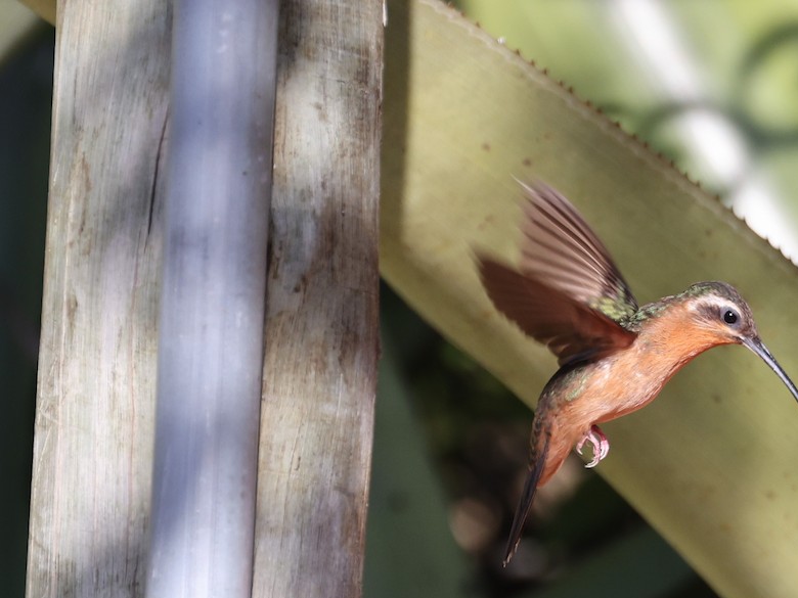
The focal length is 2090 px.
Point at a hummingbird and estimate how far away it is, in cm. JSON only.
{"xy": [600, 333], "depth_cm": 57.1}
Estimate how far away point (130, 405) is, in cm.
48.8
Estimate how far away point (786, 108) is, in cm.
72.2
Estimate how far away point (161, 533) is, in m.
0.464
